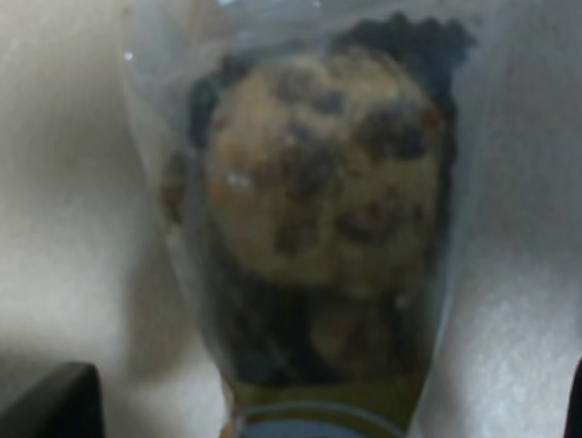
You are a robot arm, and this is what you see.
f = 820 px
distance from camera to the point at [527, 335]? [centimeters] 13.1 centimeters
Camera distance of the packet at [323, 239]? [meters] 0.092 meters
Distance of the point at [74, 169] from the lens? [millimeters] 115 millimeters
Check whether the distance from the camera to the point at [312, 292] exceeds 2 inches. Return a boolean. true
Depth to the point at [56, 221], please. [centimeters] 11.8 centimeters
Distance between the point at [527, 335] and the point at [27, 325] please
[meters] 0.078 meters
